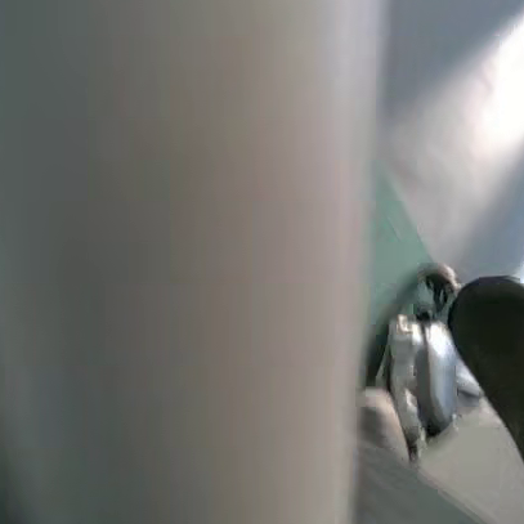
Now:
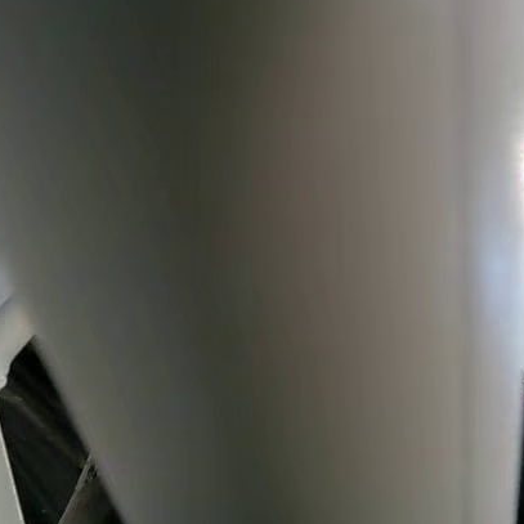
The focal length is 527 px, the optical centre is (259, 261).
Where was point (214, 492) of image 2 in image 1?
out of view
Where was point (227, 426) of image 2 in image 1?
out of view
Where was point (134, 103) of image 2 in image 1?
out of view
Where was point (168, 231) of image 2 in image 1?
out of view
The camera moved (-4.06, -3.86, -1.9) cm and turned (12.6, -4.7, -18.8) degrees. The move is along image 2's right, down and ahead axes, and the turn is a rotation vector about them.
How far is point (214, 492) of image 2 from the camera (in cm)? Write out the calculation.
Match in image 1: out of view, so can't triangulate
Depth by eye: about 7.1 cm
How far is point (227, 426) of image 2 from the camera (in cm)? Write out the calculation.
Match in image 1: out of view, so can't triangulate
Depth by eye: about 7.0 cm
